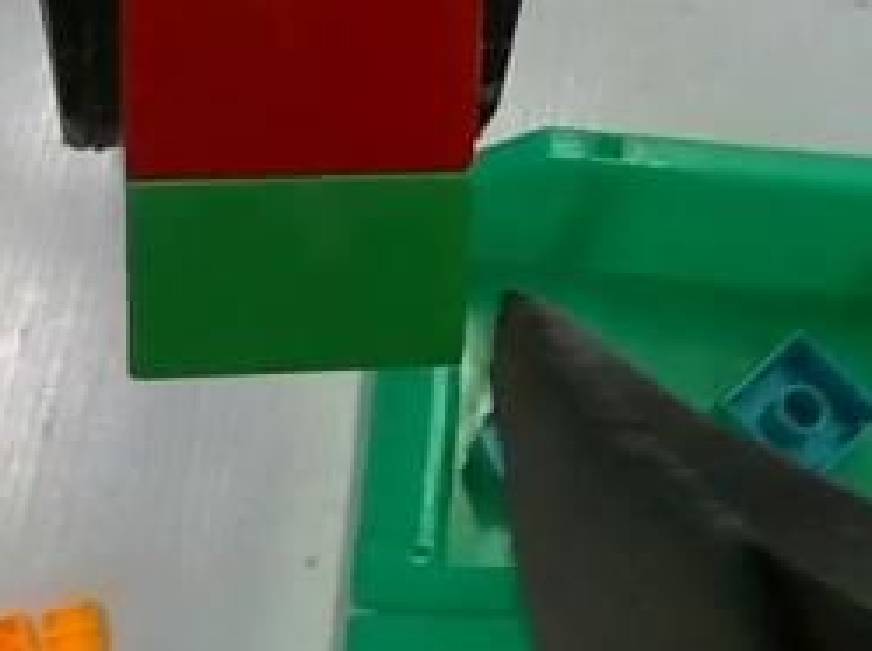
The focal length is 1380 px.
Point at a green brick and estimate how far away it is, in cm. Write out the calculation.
Position in the image: (295, 274)
Endpoints: (128, 280), (468, 269)
Span in pixels = √((468 − 128)² + (280 − 269)²) = 340 px
Real span ≈ 3.2 cm
Depth = focal length × real span / span in pixels = 1380 × 3.2 / 340 = 13.0 cm
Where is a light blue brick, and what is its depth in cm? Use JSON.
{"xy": [800, 404], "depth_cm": 38.2}
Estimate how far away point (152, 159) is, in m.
0.122
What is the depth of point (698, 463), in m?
0.095
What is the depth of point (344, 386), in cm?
41.2
